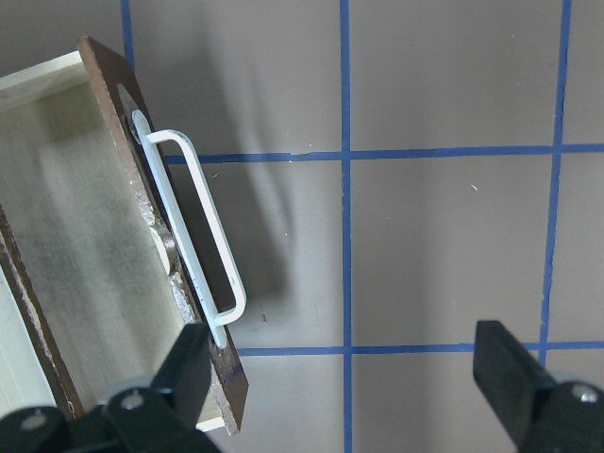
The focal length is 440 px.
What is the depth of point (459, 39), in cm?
47.7
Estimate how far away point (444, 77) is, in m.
0.48
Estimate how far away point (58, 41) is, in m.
0.48
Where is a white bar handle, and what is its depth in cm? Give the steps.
Location: (217, 320)
Edges: (162, 130), (231, 322)
Span in pixels = √((231 - 162)² + (322 - 130)²) = 204 px
Actual span ≈ 17.4 cm
Distance = focal length · actual span / span in pixels = 440 · 17.4 / 204 = 37.5 cm
